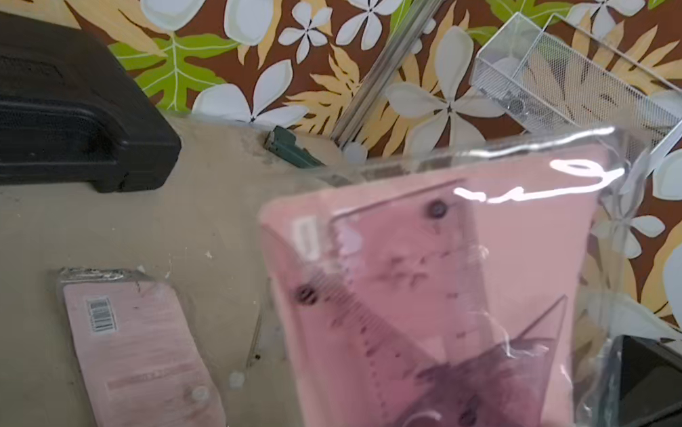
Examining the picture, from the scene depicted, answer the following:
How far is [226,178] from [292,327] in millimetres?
519

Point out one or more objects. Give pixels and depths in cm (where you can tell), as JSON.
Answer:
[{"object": "dark pink ruler", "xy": [361, 324], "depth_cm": 9.8}, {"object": "triangle", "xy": [500, 378]}]

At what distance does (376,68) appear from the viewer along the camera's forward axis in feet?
2.93

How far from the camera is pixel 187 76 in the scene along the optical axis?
0.66 meters

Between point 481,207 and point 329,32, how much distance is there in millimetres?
729

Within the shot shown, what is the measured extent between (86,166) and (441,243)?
1.322ft

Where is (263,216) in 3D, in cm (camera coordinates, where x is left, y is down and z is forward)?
(1.5, 0.1, 9.3)

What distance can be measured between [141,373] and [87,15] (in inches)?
15.35

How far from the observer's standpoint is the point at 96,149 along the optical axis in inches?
17.02

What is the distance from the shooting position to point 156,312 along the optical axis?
1.253 feet

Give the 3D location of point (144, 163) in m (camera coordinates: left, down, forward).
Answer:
(0.184, -0.044, 0.456)

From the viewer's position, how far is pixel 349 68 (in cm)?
85.2

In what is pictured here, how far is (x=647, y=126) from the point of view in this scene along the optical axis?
0.62 meters

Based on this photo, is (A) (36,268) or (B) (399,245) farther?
(A) (36,268)

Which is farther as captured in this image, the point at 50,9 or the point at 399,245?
the point at 50,9

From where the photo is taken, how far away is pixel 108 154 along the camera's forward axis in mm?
432

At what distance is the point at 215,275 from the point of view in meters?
0.46

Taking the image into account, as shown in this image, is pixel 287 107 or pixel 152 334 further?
pixel 287 107
